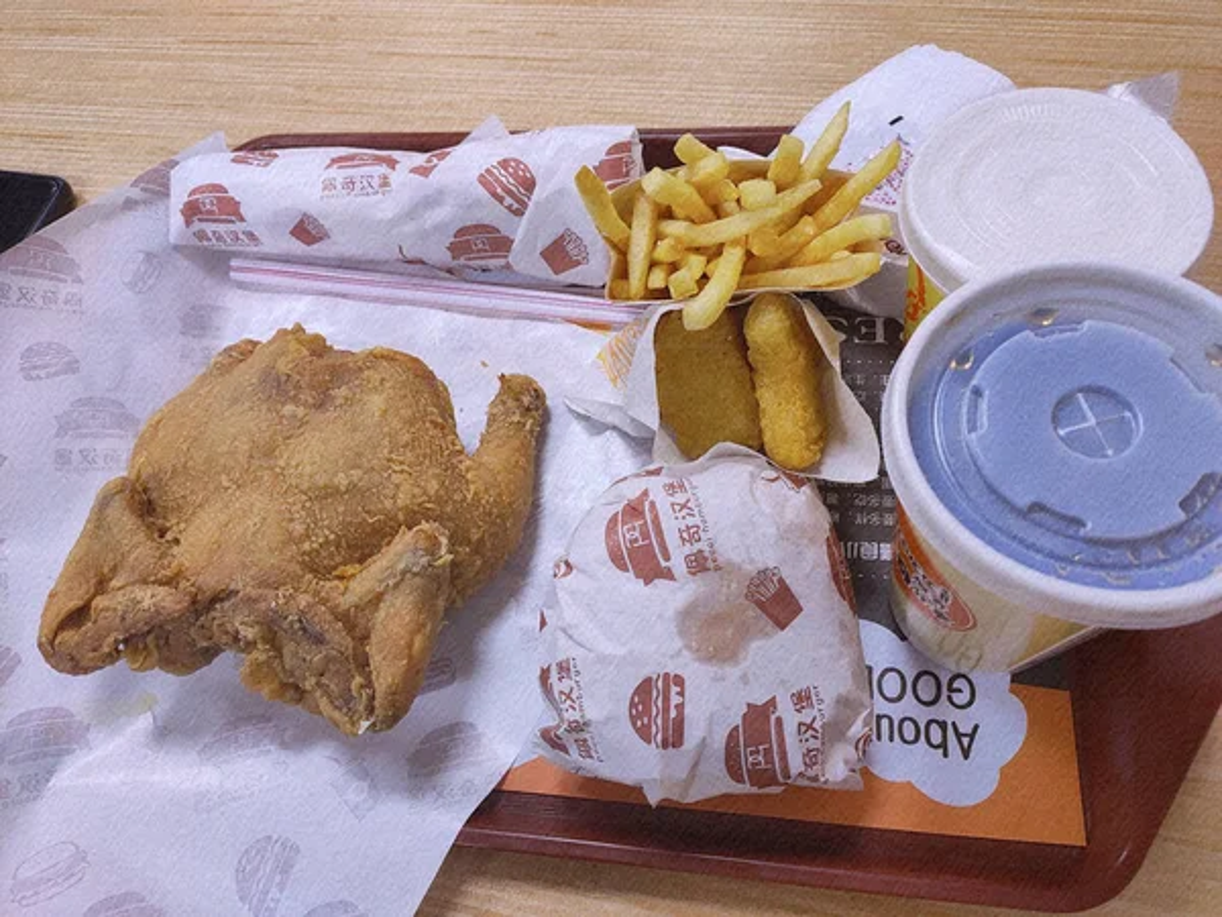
- How far is the white plastic lid located at (1051,188) from me, looking through this camera (m)?
- about 0.494 m
- Which is closer to where the photo was taken from, the french fries located at (742,223) or the white paper wrapper located at (414,202)?
- the french fries
- How much distance separates the camera from the spot at (233,66) (m)?
- about 0.672 m
- Report the depth value at the paper nugget container. I need it in m.
- about 0.530 m
- What depth would a depth sensor at the camera report for the spot at (347,227) (m)?
- about 0.596 m
